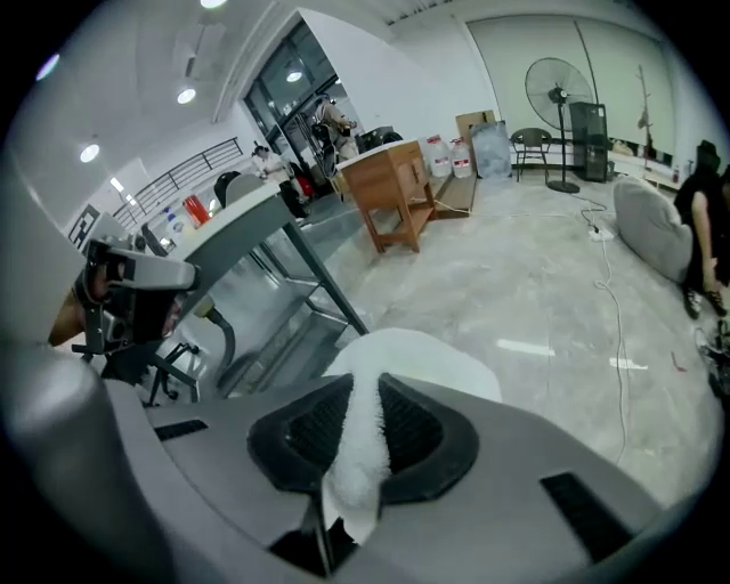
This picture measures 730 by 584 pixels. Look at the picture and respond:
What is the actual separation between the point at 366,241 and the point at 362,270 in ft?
0.83

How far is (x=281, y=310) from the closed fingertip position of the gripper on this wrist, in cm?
59.1

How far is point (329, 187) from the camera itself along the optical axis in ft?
15.13

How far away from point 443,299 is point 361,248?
2.470 ft

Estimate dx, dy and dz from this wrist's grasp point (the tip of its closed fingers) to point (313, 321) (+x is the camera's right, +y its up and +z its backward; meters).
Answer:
(-0.286, -0.113, -0.791)

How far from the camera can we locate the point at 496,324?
2.160ft

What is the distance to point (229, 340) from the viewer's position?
48.4cm

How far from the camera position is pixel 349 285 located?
50.44 inches

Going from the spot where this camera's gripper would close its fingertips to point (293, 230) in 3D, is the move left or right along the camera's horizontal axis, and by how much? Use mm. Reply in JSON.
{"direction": "left", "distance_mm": 202}

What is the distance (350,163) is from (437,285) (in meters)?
0.96

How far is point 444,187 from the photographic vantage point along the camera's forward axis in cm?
181.9

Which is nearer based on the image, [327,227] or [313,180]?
[327,227]

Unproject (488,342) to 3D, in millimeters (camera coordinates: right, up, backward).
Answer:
(512, -221, -622)

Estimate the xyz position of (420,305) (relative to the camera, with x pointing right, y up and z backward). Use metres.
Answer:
(0.291, -0.081, -0.922)

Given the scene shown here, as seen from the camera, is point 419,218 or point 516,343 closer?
point 516,343

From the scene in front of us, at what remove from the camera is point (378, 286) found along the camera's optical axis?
3.863ft

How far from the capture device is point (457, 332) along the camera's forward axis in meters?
0.72

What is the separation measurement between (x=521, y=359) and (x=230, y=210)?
1037mm

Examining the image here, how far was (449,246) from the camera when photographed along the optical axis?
117.9 centimetres

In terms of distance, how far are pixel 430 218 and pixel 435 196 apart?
0.846 ft

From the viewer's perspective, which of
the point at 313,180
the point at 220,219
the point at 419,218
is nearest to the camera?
the point at 220,219

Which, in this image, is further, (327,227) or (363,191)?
(327,227)

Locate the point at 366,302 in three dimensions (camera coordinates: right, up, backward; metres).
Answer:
(-0.004, -0.081, -1.105)

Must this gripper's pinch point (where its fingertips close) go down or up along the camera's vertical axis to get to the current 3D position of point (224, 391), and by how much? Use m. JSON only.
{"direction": "down", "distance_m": 0.269}

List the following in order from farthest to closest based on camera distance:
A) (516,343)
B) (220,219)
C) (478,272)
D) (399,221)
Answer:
(399,221) > (478,272) > (516,343) > (220,219)

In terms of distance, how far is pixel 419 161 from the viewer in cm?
114.8

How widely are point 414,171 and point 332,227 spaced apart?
0.94 m
